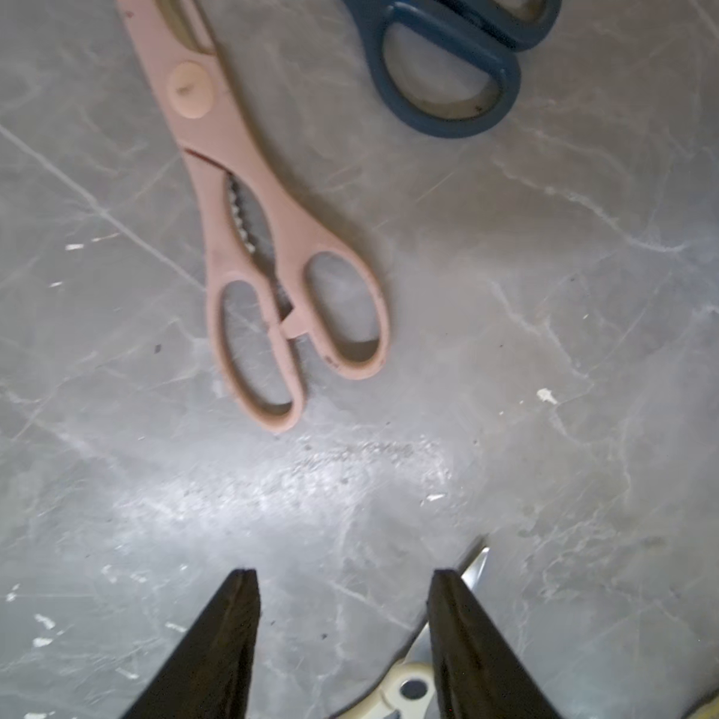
[request] How much up-down offset separates the scissors at (181,66) from the TCP's approach line in the tool frame, in inches?
[reply] You need 4.4 inches up.
[request] Compared with the jaws, is the scissors at (181,66) on the left or the right?
[reply] I'm going with left.
[request] Camera-to-scissors at (181,66) range, in inches?
[reply] The depth is 5.8 inches.
